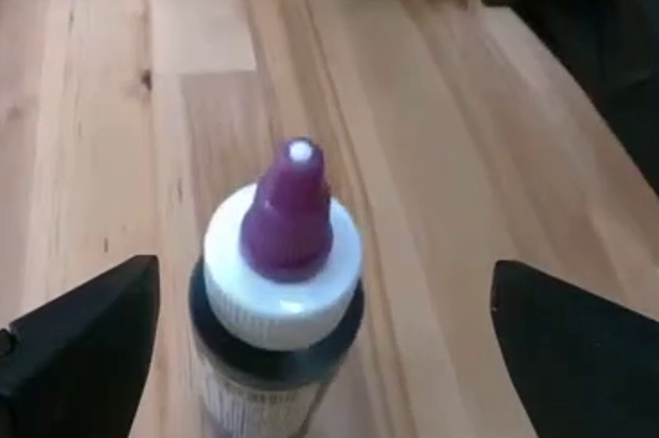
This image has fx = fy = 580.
the small bottle at 279,316 fingertip range (m):
0.020
